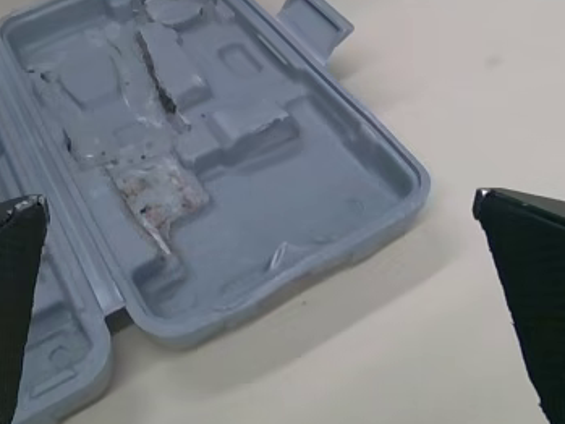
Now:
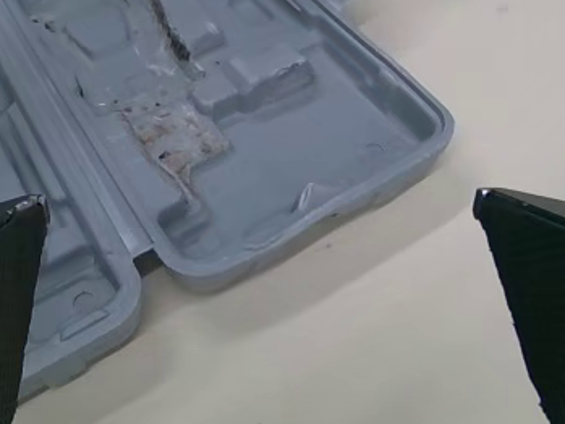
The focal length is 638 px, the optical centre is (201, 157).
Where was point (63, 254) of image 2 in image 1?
[42, 310]
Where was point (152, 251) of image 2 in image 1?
[124, 310]
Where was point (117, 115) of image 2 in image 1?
[100, 170]
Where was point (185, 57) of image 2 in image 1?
[172, 110]
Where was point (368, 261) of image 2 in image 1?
[341, 321]
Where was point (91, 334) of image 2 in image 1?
[59, 393]
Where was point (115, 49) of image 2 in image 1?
[106, 101]
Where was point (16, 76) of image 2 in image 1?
[7, 129]
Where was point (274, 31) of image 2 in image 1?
[260, 84]
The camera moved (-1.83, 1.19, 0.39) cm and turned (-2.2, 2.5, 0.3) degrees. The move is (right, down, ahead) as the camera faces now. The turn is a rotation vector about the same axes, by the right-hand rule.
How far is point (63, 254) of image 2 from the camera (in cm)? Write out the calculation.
Same point in image 1: (42, 310)
Lens distortion: small
Without the rotation = (42, 310) rotated by (2.2, -2.5, -0.3) degrees = (14, 287)
Disparity in x = 14 - 63 = -49 px
Pixels from centre = 14 - 201 = -187 px
Depth = (focal length · move right - pixels from centre · move ahead) / disparity = (638 · (-1.83) - (-187) · 0.39) / (-49) = (-1167.54 - (-72.93)) / (-49) = -1094.61 / (-49) = 22.3 cm
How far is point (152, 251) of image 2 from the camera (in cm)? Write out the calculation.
Same point in image 1: (124, 310)
Lens distortion: small
Without the rotation = (124, 310) rotated by (2.2, -2.5, -0.3) degrees = (97, 286)
Disparity in x = 97 - 152 = -55 px
Pixels from centre = 97 - 201 = -104 px
Depth = (focal length · move right - pixels from centre · move ahead) / disparity = (638 · (-1.83) - (-104) · 0.39) / (-55) = (-1167.54 - (-40.56)) / (-55) = -1126.98 / (-55) = 20.5 cm
